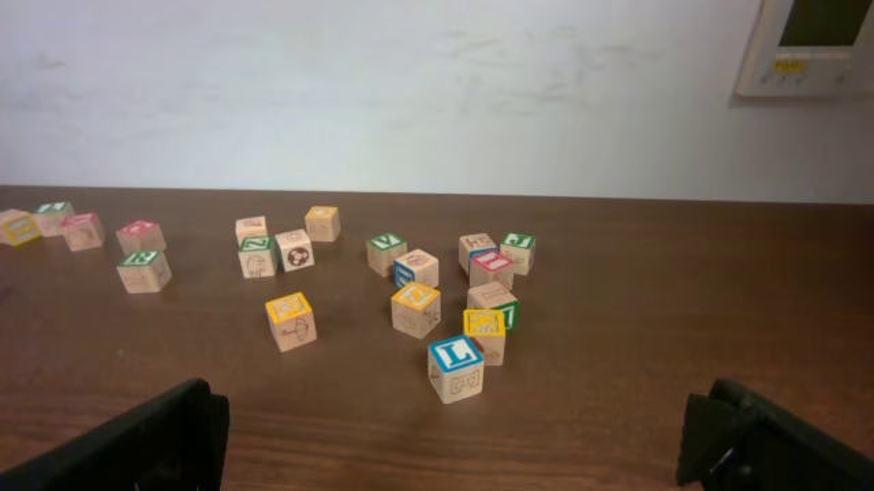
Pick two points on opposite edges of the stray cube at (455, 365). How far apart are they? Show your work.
Physical size ≈ 4.2 cm
Endpoints: (448, 338), (464, 398)
Size in pixels = √((464 - 448)² + (398 - 338)²) = 62 px
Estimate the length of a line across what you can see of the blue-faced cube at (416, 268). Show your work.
Physical size ≈ 4.1 cm
Endpoints: (393, 268), (437, 268)
Size in pixels = 437 - 393 = 44 px
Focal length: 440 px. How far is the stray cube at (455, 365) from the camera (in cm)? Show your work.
Depth = focal length × physical size / size in pixels = 440 × 4.2 / 62 = 29.8 cm
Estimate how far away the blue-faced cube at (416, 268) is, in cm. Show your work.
Depth = focal length × physical size / size in pixels = 440 × 4.1 / 44 = 41.0 cm
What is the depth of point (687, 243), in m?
0.50
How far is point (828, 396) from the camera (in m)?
0.31
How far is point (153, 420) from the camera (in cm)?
7.1
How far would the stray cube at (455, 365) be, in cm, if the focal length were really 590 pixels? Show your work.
Depth = focal length × physical size / size in pixels = 590 × 4.2 / 62 = 40.0 cm
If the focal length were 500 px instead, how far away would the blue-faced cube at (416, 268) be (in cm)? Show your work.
Depth = focal length × physical size / size in pixels = 500 × 4.1 / 44 = 46.6 cm
